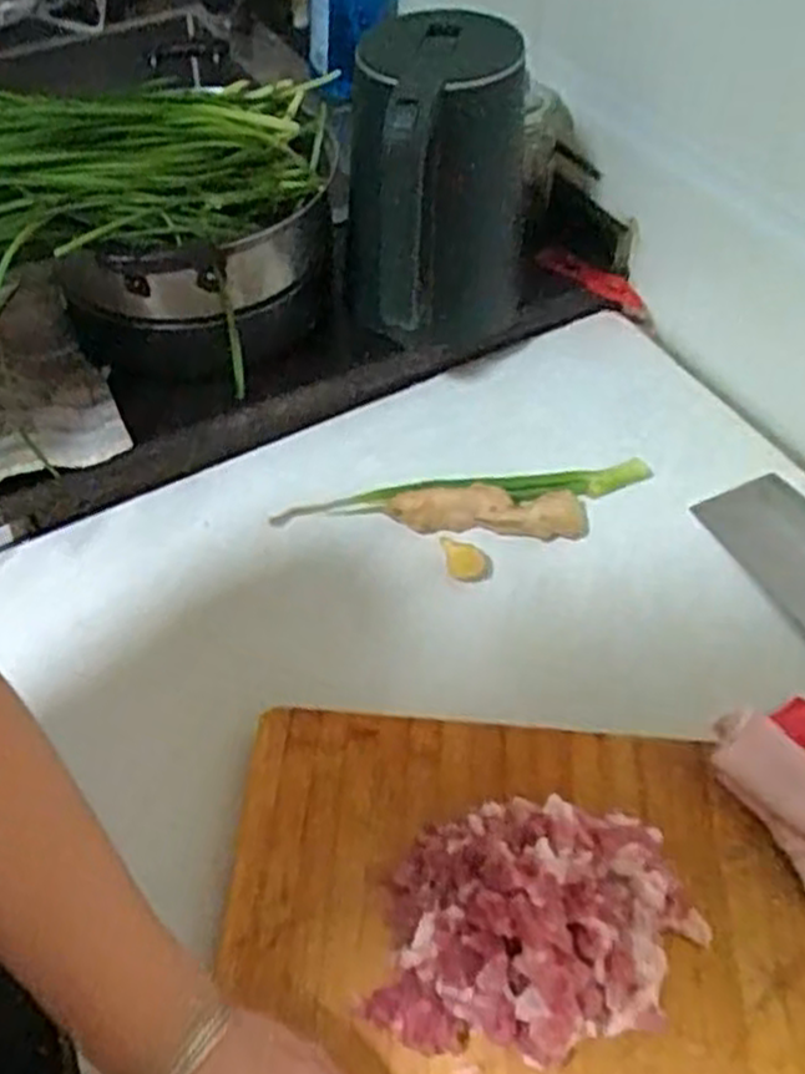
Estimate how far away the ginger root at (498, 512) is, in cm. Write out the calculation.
Edges: (384, 504), (588, 517)
Real size ≈ 14.9 cm
Apparent size = √((588 - 384)² + (517 - 504)²) = 204 px
Focal length ≈ 930 px
Depth = focal length × real size / apparent size = 930 × 14.9 / 204 = 67.9 cm
